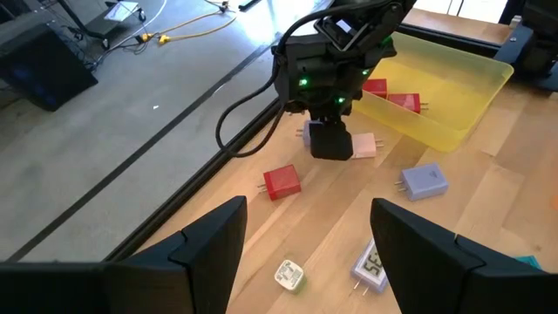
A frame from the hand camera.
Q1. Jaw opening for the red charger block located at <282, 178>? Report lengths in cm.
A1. ~5.5 centimetres

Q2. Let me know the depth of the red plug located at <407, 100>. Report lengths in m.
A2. ~0.525 metres

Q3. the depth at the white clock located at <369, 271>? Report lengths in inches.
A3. ~14.0 inches

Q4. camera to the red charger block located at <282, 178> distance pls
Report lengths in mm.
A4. ~477 millimetres

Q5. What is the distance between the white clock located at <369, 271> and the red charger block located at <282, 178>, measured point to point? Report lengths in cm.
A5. ~19.8 centimetres

